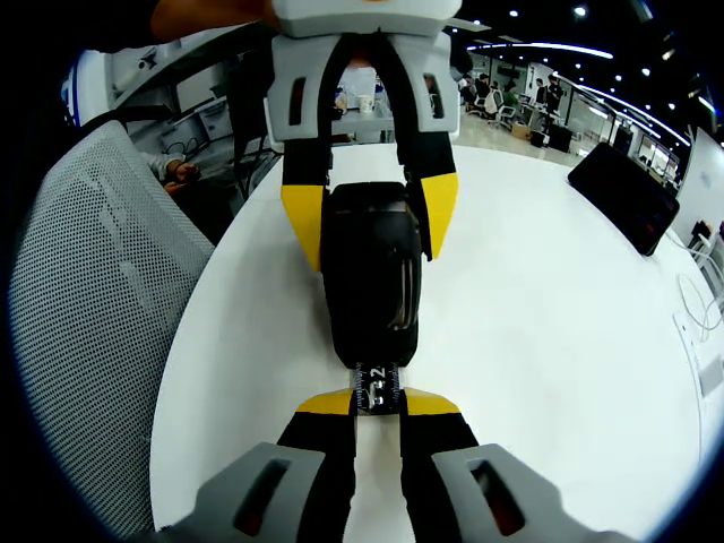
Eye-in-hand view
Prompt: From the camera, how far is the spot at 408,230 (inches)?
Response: 3.8 inches

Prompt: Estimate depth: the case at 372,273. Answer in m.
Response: 0.098 metres

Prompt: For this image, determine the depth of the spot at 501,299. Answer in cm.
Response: 16.3 centimetres

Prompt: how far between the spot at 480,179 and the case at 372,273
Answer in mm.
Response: 292 millimetres

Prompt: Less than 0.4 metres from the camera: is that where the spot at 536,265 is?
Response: Yes

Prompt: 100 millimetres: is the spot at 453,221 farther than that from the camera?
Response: Yes

